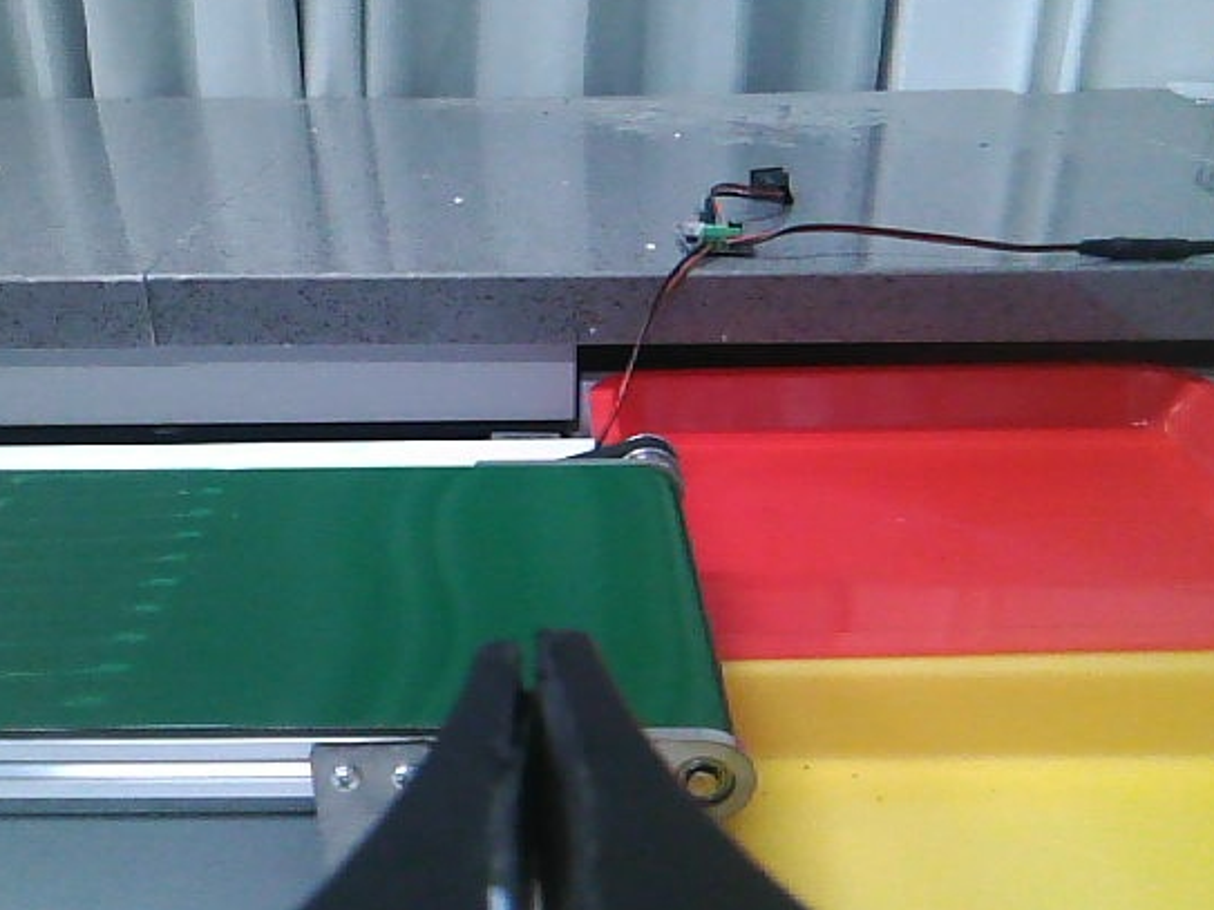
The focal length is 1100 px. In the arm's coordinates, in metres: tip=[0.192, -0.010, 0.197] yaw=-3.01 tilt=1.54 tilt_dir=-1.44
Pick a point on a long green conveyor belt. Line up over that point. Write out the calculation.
Long green conveyor belt: pixel (242, 595)
Where the gripper would land: below the image
Gap right in the image ≈ -0.097 m
Gap up in the image ≈ 0.204 m
Image right, in the arm's axes = (cos(yaw), sin(yaw)) = (cos(-3.01), sin(-3.01)) = (-0.991, -0.131)
Image up, in the arm's axes = (-sin(yaw), cos(yaw)) = (0.131, -0.991)
Move = gap right × image right + gap up × image up = -0.097 × (-0.991, -0.131) + 0.204 × (0.131, -0.991) = (0.123, -0.189) m
Target = tip + move = (0.192, -0.010) + (0.123, -0.189) = (0.315, -0.199) m
Distance to move = √(0.123² + (-0.189)²) = 0.225 m
Lined up already (within 0.02 m)? 0.225 ≥ 0.02, so no
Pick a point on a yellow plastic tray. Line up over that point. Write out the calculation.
Yellow plastic tray: pixel (1000, 810)
Where the gripper would land: below the image
Gap right in the image ≈ 0.138 m
Gap up in the image ≈ 0.181 m
Image right, in the arm's axes = (cos(yaw), sin(yaw)) = (cos(-3.01), sin(-3.01)) = (-0.991, -0.131)
Image up, in the arm's axes = (-sin(yaw), cos(yaw)) = (0.131, -0.991)
Move = gap right × image right + gap up × image up = 0.138 × (-0.991, -0.131) + 0.181 × (0.131, -0.991) = (-0.113, -0.197) m
Target = tip + move = (0.192, -0.010) + (-0.113, -0.197) = (0.079, -0.207) m
Distance to move = √((-0.113)² + (-0.197)²) = 0.227 m
Lined up already (within 0.02 m)? 0.227 ≥ 0.02, so no
